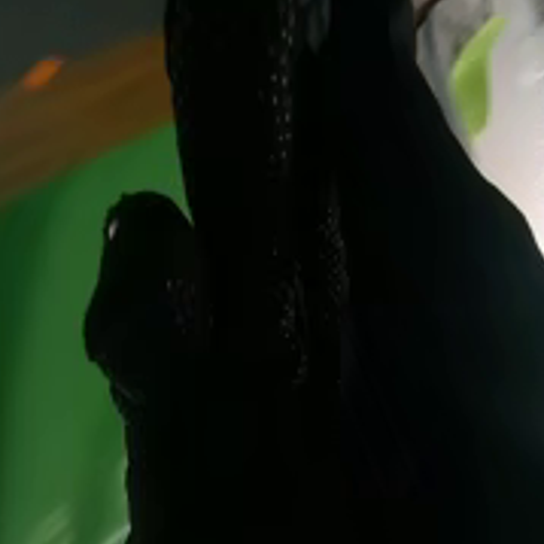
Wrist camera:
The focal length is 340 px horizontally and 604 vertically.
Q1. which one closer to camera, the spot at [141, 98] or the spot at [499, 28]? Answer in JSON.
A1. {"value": "spot at [141, 98]"}

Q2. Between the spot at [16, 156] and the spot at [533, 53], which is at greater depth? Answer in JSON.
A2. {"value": "spot at [533, 53]"}

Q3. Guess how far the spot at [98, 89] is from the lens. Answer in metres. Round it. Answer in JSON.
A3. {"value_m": 0.33}

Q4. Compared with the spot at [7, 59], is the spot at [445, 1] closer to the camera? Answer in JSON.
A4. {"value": false}

